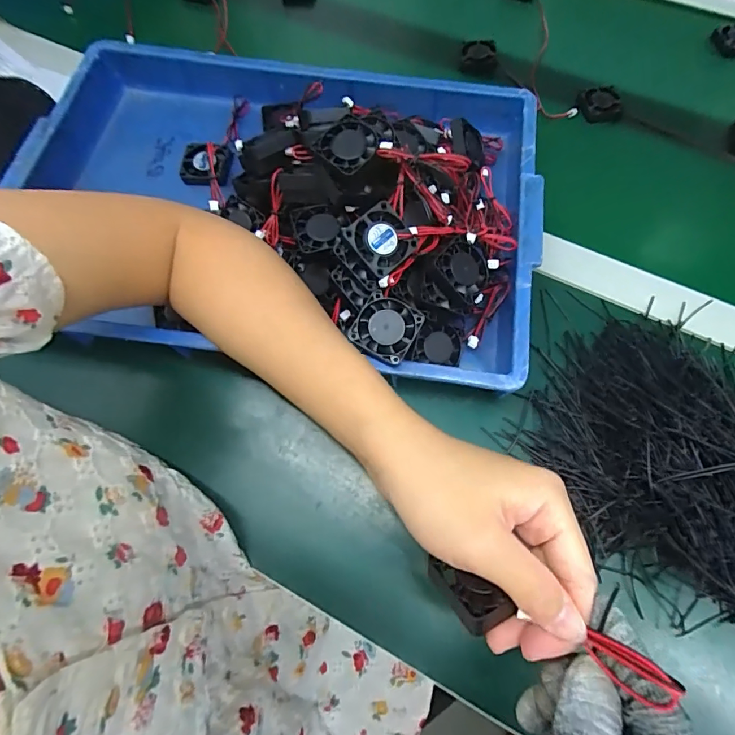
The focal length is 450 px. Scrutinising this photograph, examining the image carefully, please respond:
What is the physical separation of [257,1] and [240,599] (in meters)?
0.71

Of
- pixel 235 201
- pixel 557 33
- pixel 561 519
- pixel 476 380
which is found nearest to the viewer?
pixel 561 519

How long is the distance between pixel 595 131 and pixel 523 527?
420 mm

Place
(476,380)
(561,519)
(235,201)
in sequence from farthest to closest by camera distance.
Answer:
1. (235,201)
2. (476,380)
3. (561,519)

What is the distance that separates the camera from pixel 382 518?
0.32m

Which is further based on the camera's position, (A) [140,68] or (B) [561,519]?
(A) [140,68]

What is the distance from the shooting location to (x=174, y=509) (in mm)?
261

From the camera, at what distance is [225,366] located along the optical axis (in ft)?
1.18

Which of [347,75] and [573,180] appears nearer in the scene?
[347,75]

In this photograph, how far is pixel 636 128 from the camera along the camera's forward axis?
0.42 m

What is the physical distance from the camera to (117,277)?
25.7cm

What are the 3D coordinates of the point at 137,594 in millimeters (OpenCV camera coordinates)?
(-100, 98, 217)

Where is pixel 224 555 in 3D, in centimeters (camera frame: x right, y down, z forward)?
(-8.7, 11.5, 30.2)

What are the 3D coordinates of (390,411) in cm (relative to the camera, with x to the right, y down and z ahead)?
(1.3, 2.1, 23.0)

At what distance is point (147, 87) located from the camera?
1.464 feet

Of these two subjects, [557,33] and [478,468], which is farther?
[557,33]

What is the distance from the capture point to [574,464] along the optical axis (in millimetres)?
306

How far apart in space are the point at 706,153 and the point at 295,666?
0.59 metres

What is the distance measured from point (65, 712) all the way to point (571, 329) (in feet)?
1.16

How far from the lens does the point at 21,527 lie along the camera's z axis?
185mm

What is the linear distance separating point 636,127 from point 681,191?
3.32 inches

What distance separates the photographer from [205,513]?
0.945 ft

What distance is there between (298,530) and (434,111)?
0.39 meters
